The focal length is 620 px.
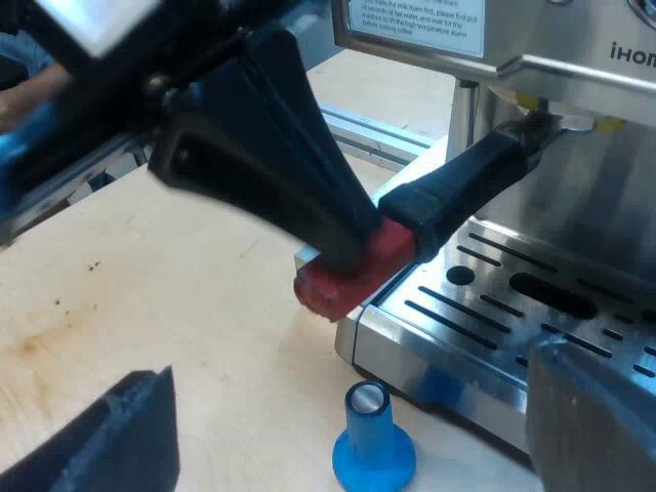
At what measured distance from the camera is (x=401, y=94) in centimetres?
73.5

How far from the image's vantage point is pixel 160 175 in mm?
227

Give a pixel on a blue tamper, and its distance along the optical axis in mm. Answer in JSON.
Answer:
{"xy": [371, 441], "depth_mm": 347}

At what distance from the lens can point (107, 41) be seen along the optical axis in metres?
0.20

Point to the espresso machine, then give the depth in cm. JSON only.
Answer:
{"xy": [585, 164], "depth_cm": 37.8}

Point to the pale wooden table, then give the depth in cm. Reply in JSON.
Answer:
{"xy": [154, 298], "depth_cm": 51.8}

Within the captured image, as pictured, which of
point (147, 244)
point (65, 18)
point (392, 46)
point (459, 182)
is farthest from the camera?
point (147, 244)

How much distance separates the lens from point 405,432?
1.266ft

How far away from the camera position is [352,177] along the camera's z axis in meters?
0.23

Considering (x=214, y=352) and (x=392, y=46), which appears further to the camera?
(x=214, y=352)

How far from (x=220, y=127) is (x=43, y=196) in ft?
0.19

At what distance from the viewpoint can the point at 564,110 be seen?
0.27 metres

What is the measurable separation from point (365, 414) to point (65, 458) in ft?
0.88

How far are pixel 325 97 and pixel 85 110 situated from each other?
0.58 m

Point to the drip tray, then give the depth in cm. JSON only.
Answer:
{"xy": [513, 306], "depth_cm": 39.4}

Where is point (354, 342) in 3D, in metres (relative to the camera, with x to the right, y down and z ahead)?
(0.011, 0.057, 0.416)

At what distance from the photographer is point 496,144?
0.28 meters

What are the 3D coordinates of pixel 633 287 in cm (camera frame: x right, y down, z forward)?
(18.6, 1.9, 39.6)

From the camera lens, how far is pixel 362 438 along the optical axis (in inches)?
13.62

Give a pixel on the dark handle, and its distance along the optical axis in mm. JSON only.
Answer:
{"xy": [462, 183], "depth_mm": 257}

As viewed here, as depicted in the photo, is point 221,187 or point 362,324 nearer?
point 221,187
